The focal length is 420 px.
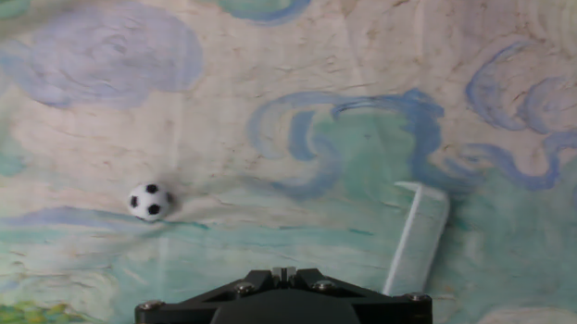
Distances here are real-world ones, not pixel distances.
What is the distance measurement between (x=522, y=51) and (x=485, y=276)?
22.4cm

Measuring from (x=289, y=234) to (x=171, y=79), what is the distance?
18.0 centimetres

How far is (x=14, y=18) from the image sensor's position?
361 millimetres

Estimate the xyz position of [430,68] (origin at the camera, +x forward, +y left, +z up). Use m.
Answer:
(0.404, -0.137, 0.091)

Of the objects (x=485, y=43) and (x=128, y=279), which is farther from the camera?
(x=485, y=43)

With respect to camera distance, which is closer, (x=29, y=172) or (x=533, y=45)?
(x=29, y=172)

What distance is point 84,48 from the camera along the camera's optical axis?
377 mm

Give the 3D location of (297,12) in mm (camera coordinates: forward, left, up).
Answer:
(395, -9, 141)

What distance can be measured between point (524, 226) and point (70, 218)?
426 mm

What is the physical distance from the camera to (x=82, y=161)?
1.233 ft

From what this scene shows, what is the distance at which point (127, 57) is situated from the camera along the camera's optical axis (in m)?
0.38

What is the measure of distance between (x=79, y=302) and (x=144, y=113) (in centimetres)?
17.7

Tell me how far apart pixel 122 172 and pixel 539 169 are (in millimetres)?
398

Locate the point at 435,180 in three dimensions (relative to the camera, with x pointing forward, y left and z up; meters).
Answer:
(0.403, -0.142, -0.018)

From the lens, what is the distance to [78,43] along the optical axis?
377 mm

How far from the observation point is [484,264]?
40.7 centimetres

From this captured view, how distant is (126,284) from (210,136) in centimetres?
15.3

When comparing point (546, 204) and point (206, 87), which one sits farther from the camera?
point (546, 204)

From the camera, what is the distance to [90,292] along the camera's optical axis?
0.38 m

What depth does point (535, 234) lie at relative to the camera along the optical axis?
0.41 m

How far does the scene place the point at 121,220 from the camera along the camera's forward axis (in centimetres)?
37.8
